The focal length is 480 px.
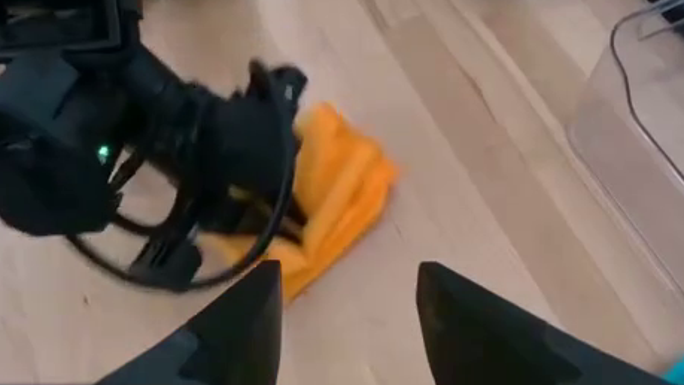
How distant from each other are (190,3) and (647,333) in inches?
19.69

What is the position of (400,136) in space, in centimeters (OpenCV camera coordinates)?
(5.0, -4.8, 42.7)

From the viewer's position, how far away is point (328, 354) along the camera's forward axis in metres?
0.357

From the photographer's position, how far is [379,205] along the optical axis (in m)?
0.389

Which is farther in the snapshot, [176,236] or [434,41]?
[434,41]

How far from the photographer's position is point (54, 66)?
22.1cm

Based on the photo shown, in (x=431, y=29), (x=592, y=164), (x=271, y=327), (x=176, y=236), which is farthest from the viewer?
(x=431, y=29)

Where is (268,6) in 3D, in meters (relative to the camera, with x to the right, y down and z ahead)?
(-0.075, -0.188, 0.492)

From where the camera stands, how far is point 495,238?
1.274 ft

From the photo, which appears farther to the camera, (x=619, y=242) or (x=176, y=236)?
(x=619, y=242)

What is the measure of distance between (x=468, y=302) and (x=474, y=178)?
33.7cm

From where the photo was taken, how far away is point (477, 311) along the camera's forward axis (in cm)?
8.2

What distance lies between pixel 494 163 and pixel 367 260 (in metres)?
0.136

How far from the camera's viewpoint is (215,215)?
0.314 meters

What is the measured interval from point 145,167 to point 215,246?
0.338 feet

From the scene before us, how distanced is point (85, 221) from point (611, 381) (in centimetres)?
23.1

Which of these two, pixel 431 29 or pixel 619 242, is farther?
pixel 431 29

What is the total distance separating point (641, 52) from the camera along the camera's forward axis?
45.1 cm

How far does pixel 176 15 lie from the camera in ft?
1.616

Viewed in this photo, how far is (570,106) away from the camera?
1.421 feet

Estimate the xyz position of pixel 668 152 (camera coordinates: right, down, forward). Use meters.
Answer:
(0.269, -0.032, 0.412)

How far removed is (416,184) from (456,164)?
3.9 cm

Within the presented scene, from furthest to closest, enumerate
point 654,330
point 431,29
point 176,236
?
point 431,29
point 654,330
point 176,236
